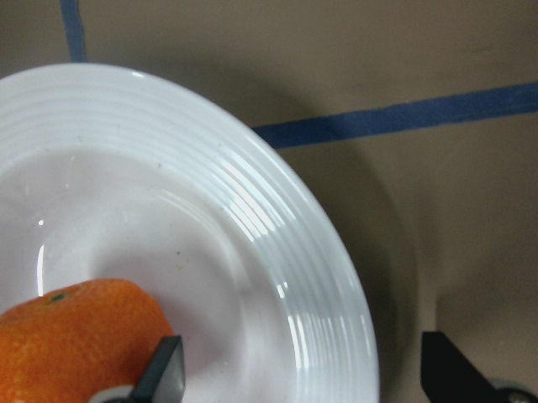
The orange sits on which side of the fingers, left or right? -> Left.
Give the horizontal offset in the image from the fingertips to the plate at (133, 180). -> 6.6 cm to the left.
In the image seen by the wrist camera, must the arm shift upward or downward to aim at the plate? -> Up.
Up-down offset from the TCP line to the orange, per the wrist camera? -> 1.5 cm up.
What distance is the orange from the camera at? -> 12.9 cm.
